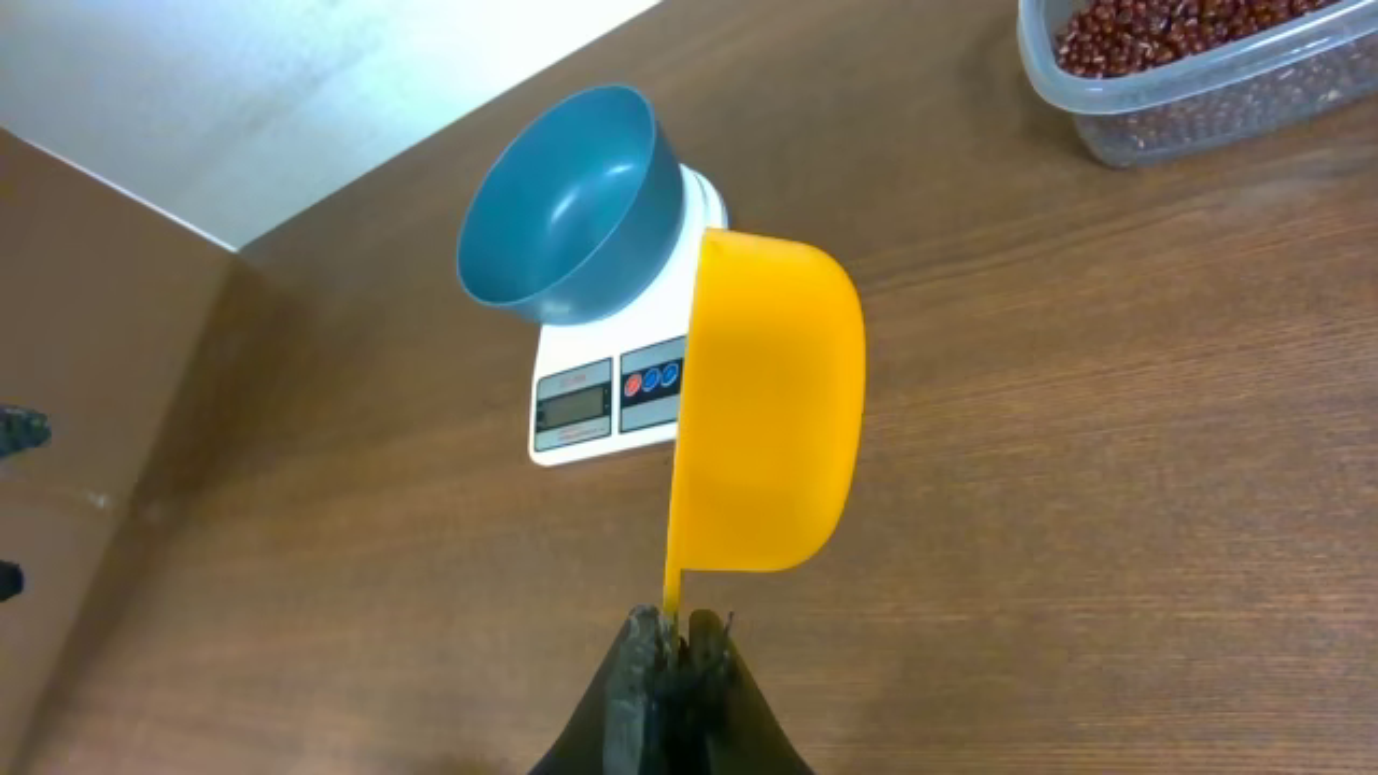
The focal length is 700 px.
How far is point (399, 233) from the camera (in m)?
0.785
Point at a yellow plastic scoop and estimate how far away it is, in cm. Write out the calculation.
Location: (771, 397)
Opposite edges: (678, 423), (858, 441)
Size in pixels = √((858 - 678)² + (441 - 423)²) = 181 px
Actual size ≈ 2.6 cm
Distance = focal length · actual size / size in pixels = 700 · 2.6 / 181 = 10.1 cm
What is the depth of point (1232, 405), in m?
0.286
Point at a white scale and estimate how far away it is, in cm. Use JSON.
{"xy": [610, 362], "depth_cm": 46.9}
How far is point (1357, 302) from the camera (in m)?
0.278
